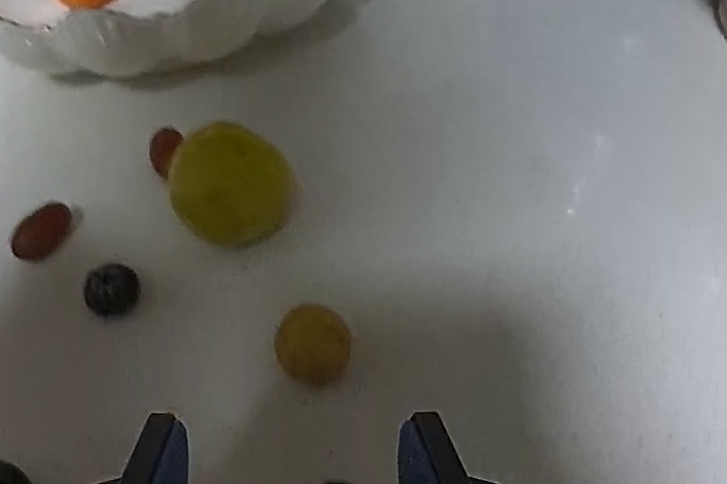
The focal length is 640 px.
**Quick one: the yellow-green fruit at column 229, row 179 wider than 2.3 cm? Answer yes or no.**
Yes.

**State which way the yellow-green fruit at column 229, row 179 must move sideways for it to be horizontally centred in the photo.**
Right.

